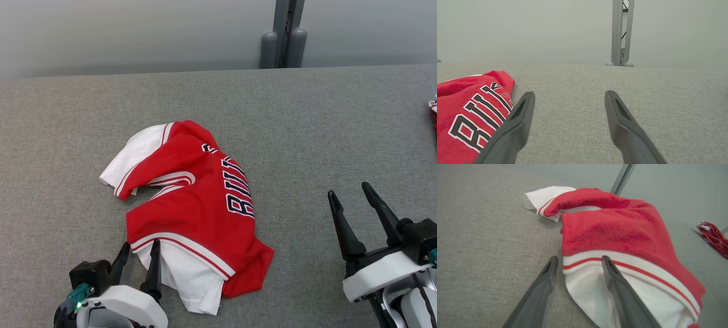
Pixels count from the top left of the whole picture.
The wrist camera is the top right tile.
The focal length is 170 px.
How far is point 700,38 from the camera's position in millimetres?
595

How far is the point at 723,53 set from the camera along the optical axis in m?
0.602

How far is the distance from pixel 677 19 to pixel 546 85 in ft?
1.631

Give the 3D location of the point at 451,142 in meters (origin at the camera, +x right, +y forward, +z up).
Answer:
(-0.132, 0.164, -0.062)

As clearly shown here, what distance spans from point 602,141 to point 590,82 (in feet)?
0.472

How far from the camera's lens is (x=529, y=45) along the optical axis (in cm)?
74.0

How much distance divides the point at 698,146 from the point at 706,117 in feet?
0.191

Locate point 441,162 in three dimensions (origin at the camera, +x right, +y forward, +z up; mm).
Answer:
(-132, 149, -75)

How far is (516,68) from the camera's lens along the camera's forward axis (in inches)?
16.58

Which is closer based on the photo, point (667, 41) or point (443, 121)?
point (443, 121)

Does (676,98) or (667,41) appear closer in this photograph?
(676,98)

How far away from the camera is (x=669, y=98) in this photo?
0.281 meters

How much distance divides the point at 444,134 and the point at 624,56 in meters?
0.625

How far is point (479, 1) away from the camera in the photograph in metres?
0.680

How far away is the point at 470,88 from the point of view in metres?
0.215

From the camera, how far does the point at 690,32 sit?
59.1 centimetres

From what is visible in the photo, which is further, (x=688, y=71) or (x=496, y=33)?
(x=496, y=33)
